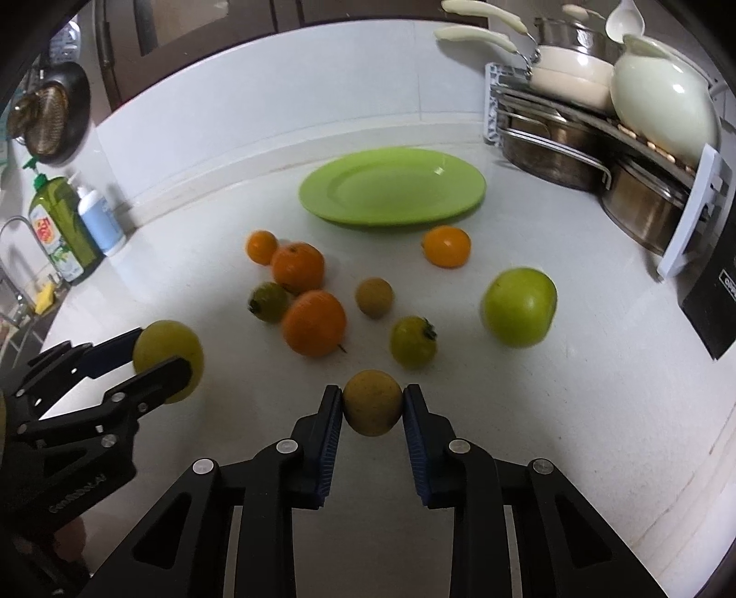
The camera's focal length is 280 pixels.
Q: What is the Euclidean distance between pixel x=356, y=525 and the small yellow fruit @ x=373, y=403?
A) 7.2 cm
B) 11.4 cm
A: A) 7.2 cm
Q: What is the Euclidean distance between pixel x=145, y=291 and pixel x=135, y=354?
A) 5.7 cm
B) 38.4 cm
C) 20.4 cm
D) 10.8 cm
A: C) 20.4 cm
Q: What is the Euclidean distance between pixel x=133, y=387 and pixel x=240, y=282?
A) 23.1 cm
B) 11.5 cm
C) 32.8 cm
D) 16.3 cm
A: D) 16.3 cm
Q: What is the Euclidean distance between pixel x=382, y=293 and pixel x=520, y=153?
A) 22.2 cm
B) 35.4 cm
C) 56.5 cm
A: B) 35.4 cm
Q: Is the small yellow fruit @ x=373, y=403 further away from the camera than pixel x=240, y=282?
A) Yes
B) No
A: B) No
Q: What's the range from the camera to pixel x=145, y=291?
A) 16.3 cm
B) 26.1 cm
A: B) 26.1 cm
